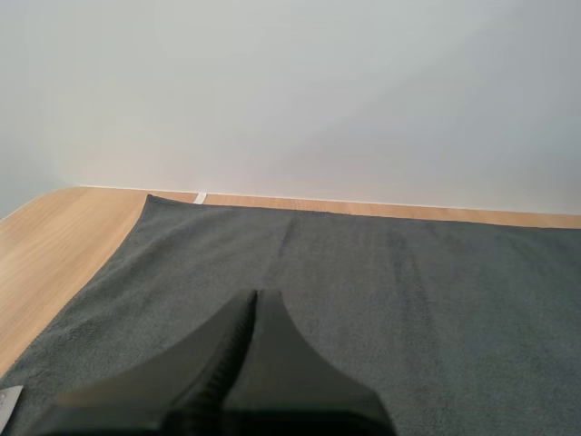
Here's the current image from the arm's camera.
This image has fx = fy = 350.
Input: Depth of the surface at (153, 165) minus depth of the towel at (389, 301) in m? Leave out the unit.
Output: 0.16
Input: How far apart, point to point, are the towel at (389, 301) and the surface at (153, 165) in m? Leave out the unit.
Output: 0.35
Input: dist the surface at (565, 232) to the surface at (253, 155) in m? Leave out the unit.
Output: 0.41
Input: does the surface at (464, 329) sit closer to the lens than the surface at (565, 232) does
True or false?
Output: True
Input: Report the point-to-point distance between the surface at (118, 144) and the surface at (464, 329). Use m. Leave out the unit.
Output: 0.46
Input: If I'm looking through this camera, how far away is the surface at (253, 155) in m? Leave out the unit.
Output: 0.47
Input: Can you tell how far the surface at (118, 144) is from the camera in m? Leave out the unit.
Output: 0.47
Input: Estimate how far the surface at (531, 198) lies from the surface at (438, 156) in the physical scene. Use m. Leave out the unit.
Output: 0.15
